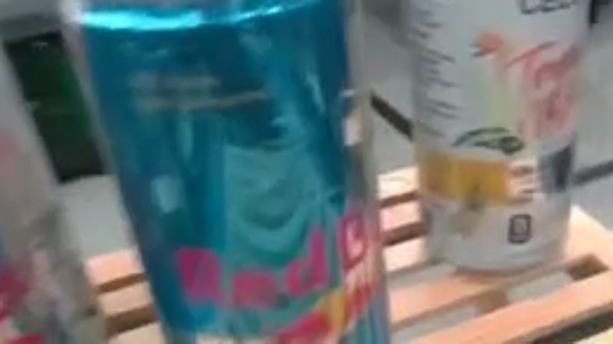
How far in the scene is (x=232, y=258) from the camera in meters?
0.147

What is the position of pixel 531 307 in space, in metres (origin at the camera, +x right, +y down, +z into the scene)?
(0.076, 0.045, 0.247)

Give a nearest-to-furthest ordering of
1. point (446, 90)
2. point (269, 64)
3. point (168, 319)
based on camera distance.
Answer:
point (269, 64) < point (168, 319) < point (446, 90)

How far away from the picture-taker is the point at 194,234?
14.7cm

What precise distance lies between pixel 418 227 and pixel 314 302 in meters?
0.153

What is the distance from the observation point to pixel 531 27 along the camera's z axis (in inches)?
9.22

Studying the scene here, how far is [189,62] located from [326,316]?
0.190 feet

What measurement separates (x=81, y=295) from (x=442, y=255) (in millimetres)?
119

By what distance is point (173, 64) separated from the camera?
13.2 centimetres

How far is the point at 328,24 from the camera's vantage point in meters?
0.140

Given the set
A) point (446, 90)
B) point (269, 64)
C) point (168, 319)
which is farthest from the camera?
point (446, 90)

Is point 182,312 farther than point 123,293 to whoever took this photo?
No

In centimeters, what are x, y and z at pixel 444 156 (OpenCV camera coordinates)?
(4.6, -0.5, 25.0)

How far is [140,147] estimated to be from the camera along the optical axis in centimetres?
14.2

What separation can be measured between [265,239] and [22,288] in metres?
0.049

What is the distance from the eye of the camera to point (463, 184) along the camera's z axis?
25.3 cm

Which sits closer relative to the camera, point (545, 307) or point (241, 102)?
point (241, 102)

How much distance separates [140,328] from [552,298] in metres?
0.139

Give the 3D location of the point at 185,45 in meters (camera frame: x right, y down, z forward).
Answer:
(-0.019, -0.020, 0.131)

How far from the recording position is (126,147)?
0.144 m

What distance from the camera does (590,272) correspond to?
0.878ft

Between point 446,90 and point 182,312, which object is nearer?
point 182,312

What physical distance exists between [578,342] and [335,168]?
126mm
